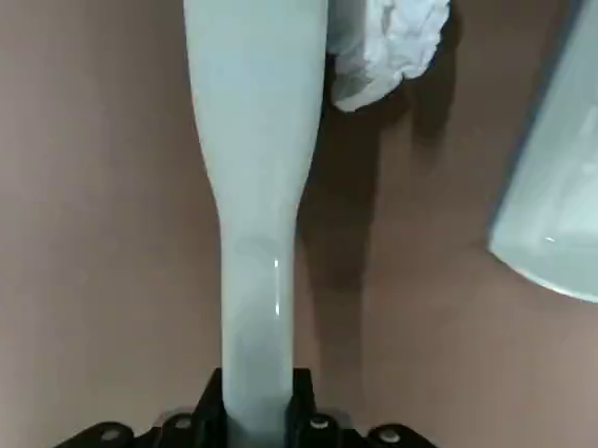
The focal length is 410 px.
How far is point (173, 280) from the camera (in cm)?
20.2
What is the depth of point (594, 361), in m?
0.215
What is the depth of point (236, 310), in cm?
13.4
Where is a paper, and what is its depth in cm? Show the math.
Position in the image: (387, 47)
Endpoints: (334, 56), (433, 56)
Span in the image = 433 - 334 = 99 px
True span ~ 3.8 cm
Distance from the camera = focal length * true span / span in the image = 410 * 3.8 / 99 = 15.7 cm
